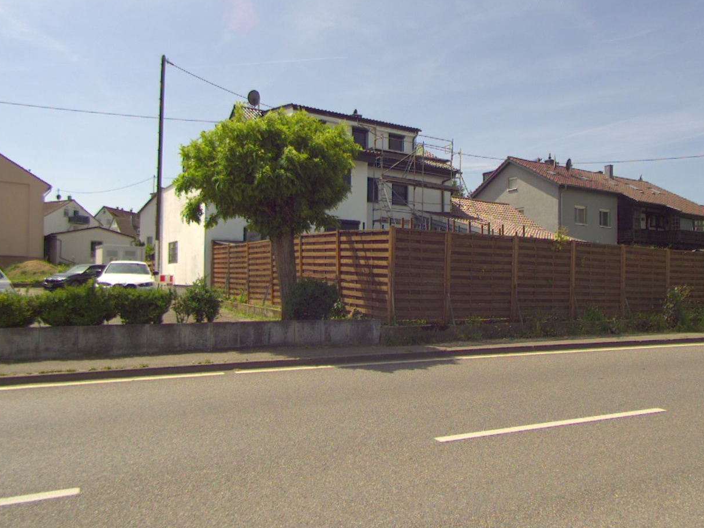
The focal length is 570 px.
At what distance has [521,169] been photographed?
138ft

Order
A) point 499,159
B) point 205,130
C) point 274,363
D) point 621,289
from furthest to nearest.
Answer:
point 499,159, point 621,289, point 205,130, point 274,363

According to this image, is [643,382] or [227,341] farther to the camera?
[227,341]

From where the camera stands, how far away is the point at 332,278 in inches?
418

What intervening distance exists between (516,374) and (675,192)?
4894 centimetres

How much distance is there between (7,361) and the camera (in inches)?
308

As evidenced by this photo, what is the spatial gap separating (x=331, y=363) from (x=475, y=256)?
489 cm

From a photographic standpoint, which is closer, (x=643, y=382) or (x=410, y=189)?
(x=643, y=382)

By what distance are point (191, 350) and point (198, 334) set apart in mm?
506

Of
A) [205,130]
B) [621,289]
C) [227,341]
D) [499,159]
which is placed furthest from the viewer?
[499,159]

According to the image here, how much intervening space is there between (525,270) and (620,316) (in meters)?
3.17

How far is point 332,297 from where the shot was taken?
12.5 m

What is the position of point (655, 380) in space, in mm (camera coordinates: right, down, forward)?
(4242, 1561, 7881)

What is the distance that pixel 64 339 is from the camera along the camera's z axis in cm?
859

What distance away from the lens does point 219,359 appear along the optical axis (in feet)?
27.1

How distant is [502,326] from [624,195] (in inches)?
1388

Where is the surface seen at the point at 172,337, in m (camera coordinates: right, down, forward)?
(-2.93, 1.16, 9.30)

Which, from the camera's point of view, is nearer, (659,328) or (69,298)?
(69,298)

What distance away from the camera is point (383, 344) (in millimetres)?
10002

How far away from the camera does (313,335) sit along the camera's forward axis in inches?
408

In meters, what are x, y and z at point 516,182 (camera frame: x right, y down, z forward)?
(12.30, -5.80, 42.38)

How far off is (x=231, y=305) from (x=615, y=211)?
34.9 meters

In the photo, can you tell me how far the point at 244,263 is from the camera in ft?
57.1
